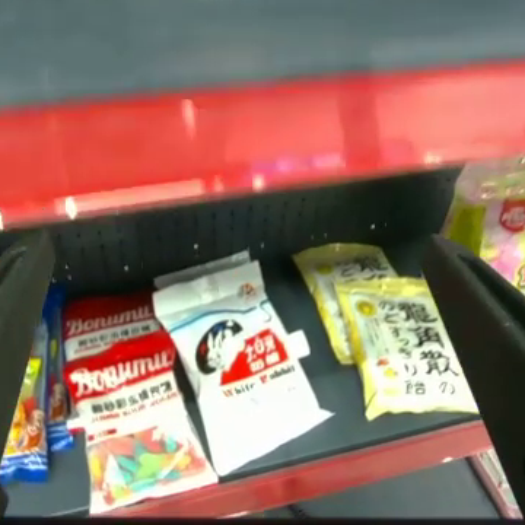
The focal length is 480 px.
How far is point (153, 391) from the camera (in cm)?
51.1
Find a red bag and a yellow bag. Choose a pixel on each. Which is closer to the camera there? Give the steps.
Red bag: pixel (126, 394), depth ≈ 51.5 cm
Yellow bag: pixel (397, 334), depth ≈ 58.6 cm
Comparison: 51.5 < 58.6
Answer: red bag
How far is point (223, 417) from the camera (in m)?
0.515
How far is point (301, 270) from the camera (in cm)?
68.2
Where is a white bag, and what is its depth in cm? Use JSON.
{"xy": [228, 356], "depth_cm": 54.3}
